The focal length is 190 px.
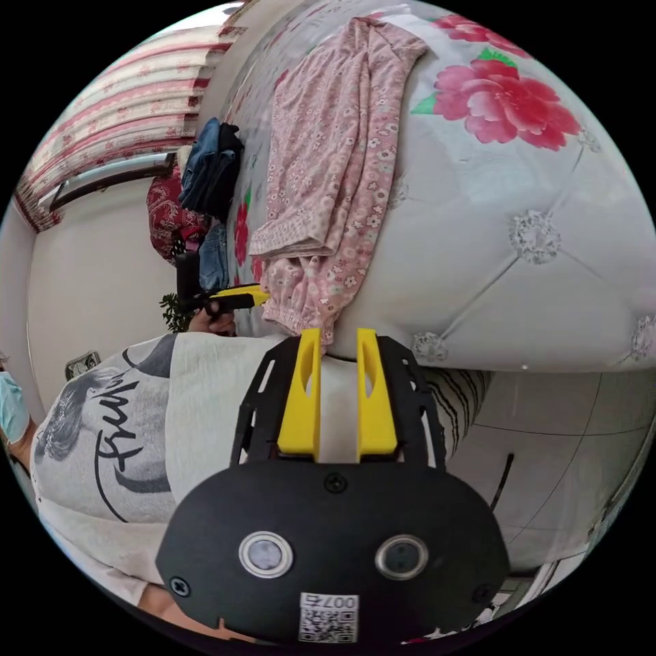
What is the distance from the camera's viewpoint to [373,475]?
45 millimetres

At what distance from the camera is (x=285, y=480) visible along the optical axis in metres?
0.045
